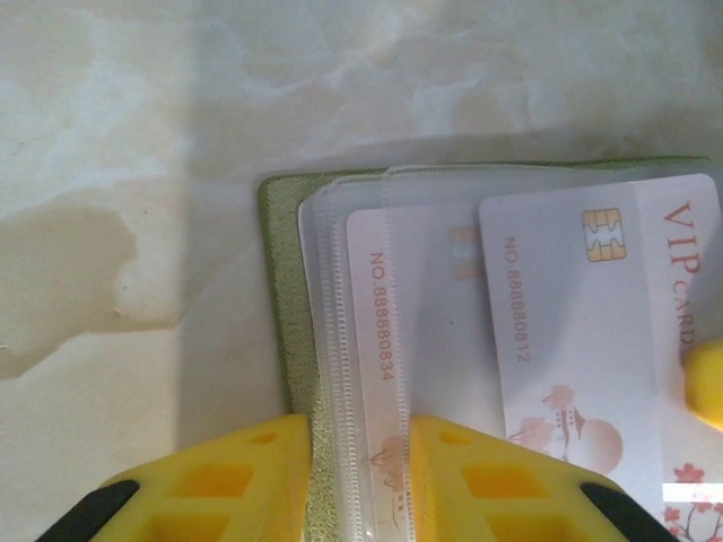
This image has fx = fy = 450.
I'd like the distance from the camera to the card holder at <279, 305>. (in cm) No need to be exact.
9 centimetres
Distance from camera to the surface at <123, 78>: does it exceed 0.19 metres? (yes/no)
No
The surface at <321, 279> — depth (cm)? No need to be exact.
10 centimetres
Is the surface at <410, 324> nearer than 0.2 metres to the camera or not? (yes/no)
Yes
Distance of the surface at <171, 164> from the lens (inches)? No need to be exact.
3 inches
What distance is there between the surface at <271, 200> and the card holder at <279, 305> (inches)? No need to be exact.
1 inch
